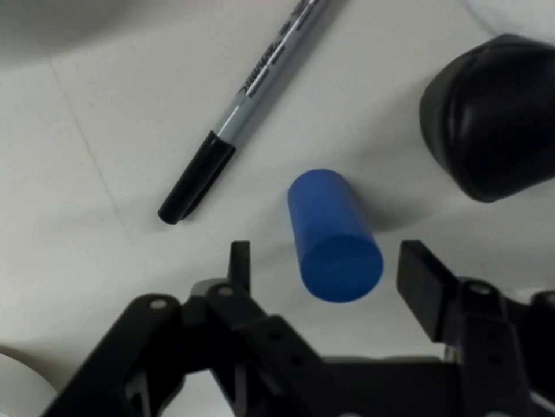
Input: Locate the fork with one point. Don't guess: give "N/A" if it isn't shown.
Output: N/A
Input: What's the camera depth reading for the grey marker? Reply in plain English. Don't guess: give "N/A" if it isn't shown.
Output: As far as I can tell, the grey marker is 169 millimeters from the camera.
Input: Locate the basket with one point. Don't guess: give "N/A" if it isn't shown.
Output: N/A
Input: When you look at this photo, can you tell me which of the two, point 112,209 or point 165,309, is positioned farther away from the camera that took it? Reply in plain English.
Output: In terms of distance to the camera, between point 112,209 and point 165,309 the larger belongs to point 112,209.
